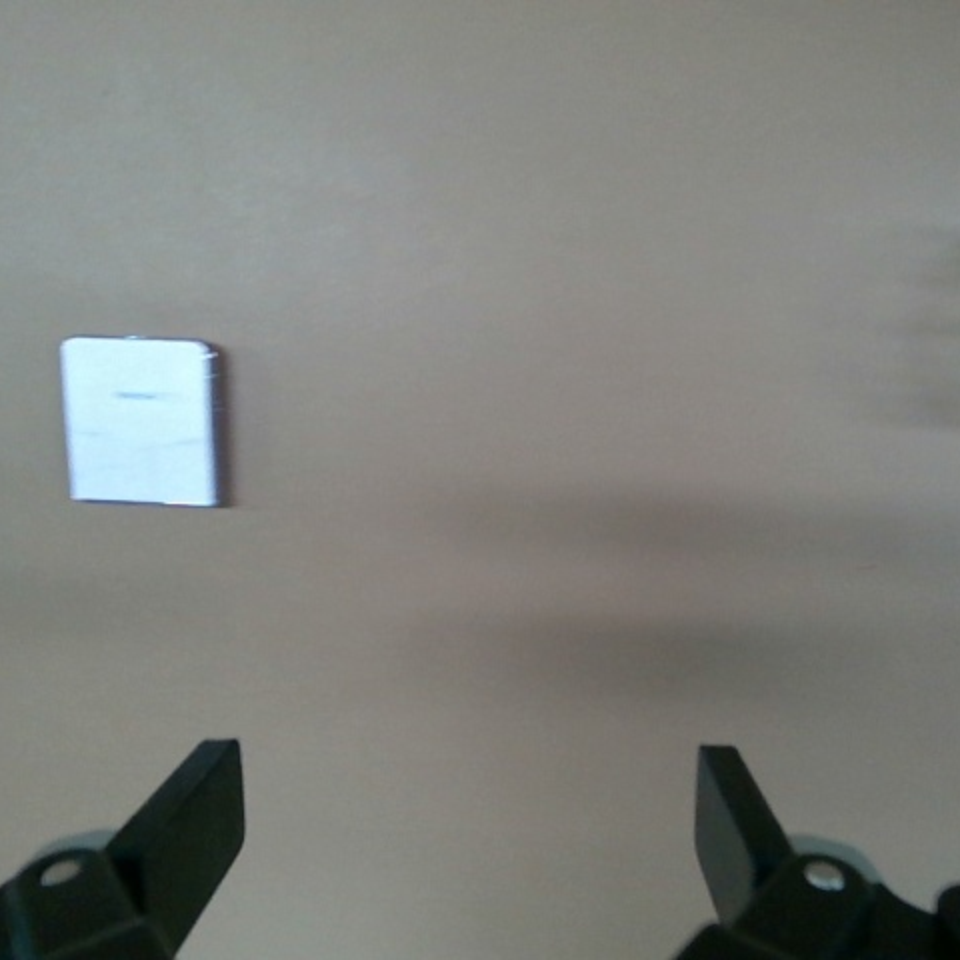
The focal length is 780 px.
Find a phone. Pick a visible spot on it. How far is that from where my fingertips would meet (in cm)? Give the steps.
Where the fingertips would meet: at (478, 764), depth ≈ 16.4 cm
Phone: at (139, 399), depth ≈ 38.8 cm
Forward = object depth − fingertip depth = 38.8 − 16.4 = 22.4 cm
Right of the fingertips ≈ -18.6 cm
Down from the fingertips ≈ -10.2 cm
Distance = √(forward² + right² + down²) = √(22.4² + (-18.6)² + (-10.2)²) = 30.9 cm
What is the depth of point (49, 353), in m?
0.399
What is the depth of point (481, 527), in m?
0.424
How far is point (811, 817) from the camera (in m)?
0.462
